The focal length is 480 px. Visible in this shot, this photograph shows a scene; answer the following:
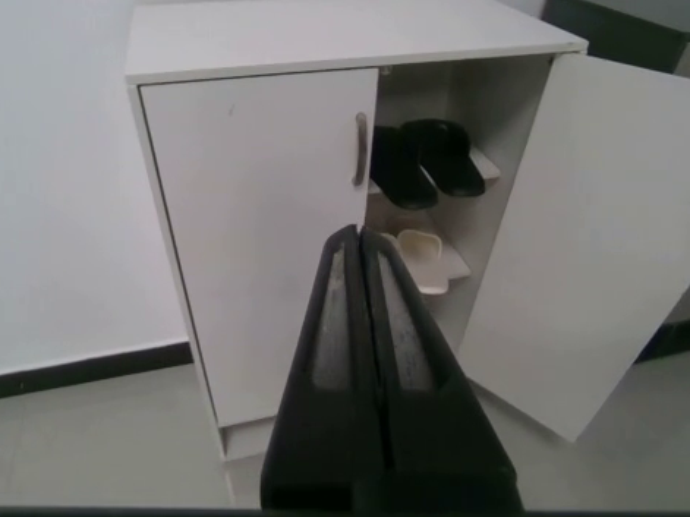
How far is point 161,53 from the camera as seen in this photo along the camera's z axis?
485mm

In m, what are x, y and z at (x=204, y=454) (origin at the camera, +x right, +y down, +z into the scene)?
(-0.297, 0.414, 0.993)

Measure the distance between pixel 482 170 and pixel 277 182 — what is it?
1.193 ft

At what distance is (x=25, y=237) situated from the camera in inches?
32.45

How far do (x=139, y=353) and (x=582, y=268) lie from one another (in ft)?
3.01

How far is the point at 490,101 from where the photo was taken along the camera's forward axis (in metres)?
0.78

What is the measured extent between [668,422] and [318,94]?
3.873 feet

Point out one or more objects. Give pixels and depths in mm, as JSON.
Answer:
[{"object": "closed door", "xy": [262, 214], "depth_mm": 592}]

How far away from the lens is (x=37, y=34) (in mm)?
645

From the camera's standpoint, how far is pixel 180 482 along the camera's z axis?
0.95 meters

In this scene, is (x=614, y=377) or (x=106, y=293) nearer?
(x=614, y=377)

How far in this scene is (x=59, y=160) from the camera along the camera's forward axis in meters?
0.76

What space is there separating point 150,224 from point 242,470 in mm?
532

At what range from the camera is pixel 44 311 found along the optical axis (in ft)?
3.08

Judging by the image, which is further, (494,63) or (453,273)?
(453,273)

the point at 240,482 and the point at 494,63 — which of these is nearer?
the point at 494,63

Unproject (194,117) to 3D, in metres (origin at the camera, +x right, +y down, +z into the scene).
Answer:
(-0.155, -0.144, 0.486)

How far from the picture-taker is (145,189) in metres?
0.83
